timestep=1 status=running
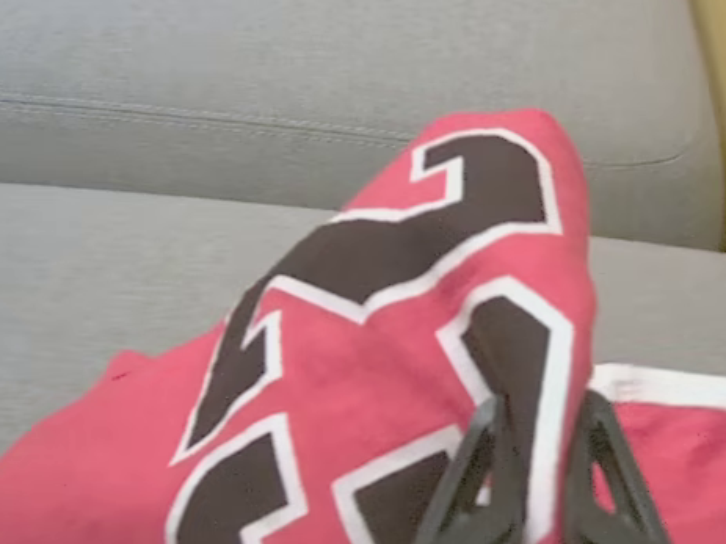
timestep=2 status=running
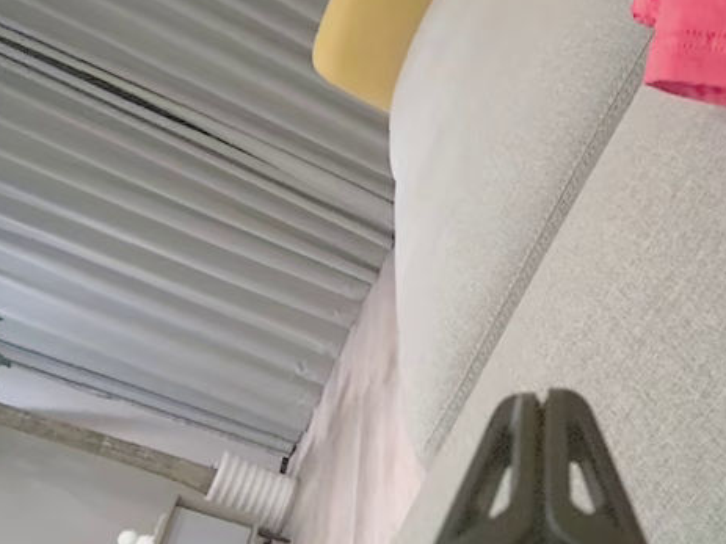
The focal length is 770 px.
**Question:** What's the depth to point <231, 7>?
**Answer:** 361.8 cm

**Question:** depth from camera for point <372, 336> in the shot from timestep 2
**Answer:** 335.5 cm

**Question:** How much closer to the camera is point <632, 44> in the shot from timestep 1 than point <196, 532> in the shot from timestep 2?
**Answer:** 255.0 cm

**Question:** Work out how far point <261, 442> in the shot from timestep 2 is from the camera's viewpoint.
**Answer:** 429.8 cm

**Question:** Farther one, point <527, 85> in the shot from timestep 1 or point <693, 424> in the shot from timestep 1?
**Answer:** point <527, 85> in the shot from timestep 1

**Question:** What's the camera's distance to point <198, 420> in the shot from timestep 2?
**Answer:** 425.9 cm

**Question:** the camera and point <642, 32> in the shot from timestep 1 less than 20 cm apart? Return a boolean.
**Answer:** false

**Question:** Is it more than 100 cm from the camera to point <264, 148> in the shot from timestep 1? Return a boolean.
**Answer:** false

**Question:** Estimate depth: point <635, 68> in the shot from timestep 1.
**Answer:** 52.1 cm

